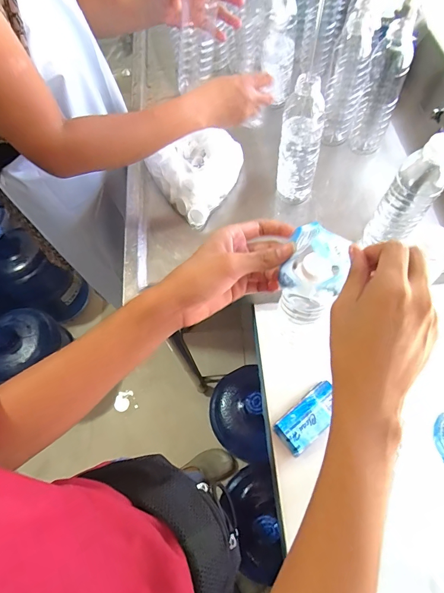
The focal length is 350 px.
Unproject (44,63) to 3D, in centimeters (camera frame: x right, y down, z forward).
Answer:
(-26.2, -34.3, 51.8)

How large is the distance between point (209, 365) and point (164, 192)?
2.988ft

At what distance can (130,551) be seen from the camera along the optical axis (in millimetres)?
325

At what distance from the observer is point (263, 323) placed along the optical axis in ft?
1.89

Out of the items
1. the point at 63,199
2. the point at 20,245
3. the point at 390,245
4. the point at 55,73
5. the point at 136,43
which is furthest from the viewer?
the point at 20,245

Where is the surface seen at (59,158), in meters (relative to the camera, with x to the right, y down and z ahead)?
(-0.243, -0.207, 0.526)

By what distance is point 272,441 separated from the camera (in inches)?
19.38

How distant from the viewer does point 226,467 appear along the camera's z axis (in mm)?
1182

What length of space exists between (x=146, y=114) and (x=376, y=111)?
1.325 ft

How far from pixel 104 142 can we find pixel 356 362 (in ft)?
1.56

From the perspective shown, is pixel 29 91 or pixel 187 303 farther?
pixel 29 91

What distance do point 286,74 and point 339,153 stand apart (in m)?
0.18

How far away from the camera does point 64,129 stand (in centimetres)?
50.1

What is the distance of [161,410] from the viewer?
1335mm

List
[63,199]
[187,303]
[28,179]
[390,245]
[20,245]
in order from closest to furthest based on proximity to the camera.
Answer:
[390,245], [187,303], [28,179], [63,199], [20,245]

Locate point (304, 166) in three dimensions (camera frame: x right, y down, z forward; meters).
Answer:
(0.132, -0.209, 0.566)

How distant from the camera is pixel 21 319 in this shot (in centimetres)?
108.2

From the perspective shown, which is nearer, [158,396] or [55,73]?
[55,73]

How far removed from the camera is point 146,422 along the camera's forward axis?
1.32 metres

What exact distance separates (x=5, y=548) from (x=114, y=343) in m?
0.16

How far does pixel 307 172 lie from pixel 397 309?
1.292ft

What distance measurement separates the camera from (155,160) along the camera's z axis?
2.069ft
